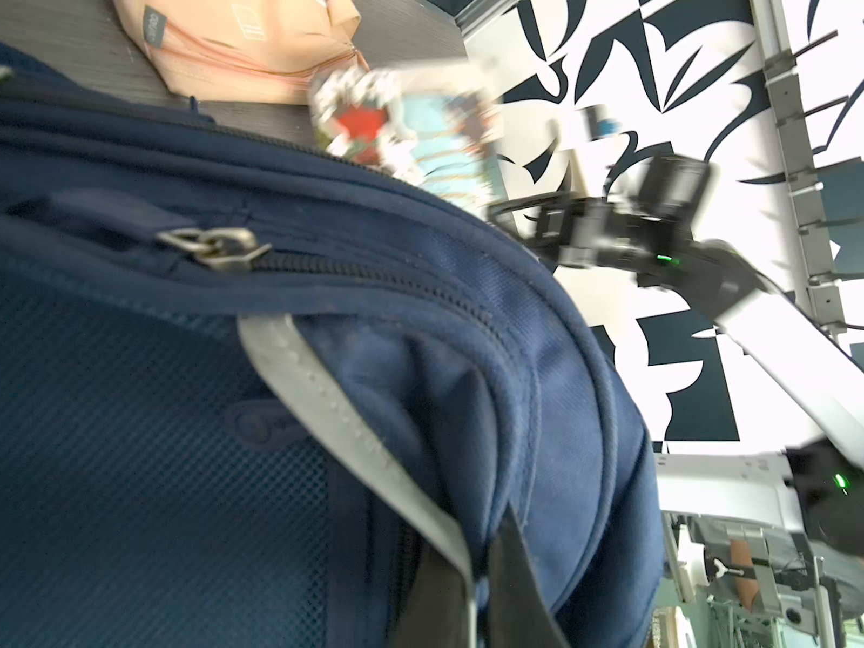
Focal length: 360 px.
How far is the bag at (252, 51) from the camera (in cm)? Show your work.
Actual size ≈ 20.0 cm
Edges: (144, 51), (358, 51)
Size in the image = 358 - 144 = 214 px
Depth = focal length · actual size / size in the image = 360 · 20.0 / 214 = 33.6 cm
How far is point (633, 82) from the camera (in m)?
0.642
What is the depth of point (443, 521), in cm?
7.7
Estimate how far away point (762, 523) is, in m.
0.380
